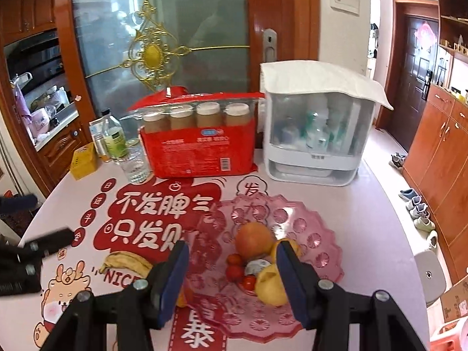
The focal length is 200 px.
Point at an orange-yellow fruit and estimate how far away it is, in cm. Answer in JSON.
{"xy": [254, 238], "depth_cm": 34.4}
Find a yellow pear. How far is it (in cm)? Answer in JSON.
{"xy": [269, 285], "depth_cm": 27.9}
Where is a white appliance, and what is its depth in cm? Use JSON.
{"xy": [319, 105], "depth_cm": 38.6}
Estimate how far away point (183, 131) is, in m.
0.453
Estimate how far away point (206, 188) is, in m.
0.527
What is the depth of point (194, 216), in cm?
46.3
